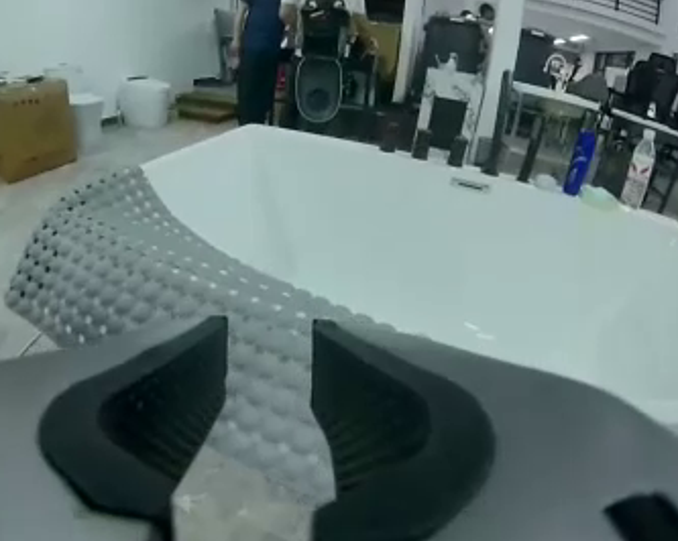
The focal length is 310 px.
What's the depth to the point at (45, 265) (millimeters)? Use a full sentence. From the lens, the point at (45, 265) is about 329 mm away.
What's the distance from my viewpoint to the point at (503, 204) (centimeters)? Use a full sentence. The point at (503, 204) is at a depth of 79.7 cm.
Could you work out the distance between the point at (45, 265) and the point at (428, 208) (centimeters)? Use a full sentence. Measured point to point, the point at (45, 265) and the point at (428, 208) are 87.0 cm apart.
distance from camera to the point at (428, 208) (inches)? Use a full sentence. The z-distance from the camera to the point at (428, 208) is 33.7 in.
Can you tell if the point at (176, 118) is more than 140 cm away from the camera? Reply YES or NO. YES
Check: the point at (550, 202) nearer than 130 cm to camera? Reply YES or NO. YES
